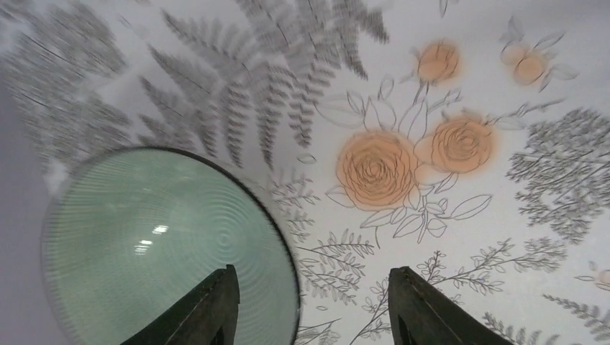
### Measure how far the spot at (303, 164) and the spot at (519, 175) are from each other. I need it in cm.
10.3 cm

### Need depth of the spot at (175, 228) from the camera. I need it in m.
0.186 m

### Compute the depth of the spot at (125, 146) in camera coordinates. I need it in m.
0.185 m

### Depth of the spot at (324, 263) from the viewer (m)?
0.171 m

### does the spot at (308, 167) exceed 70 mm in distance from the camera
yes

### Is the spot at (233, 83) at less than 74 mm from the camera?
no

